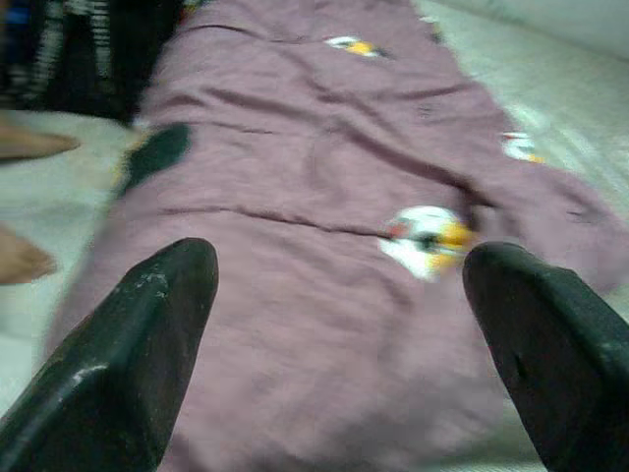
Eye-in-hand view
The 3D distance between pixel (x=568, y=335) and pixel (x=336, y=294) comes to 20.9 centimeters.
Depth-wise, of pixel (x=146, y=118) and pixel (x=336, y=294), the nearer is pixel (x=336, y=294).
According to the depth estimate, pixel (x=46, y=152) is 88.8 centimeters from the camera.
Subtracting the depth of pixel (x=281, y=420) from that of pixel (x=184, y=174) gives 14.5 centimeters.
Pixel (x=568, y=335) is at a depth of 6.2 centimeters.
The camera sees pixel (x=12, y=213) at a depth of 78.8 centimeters.
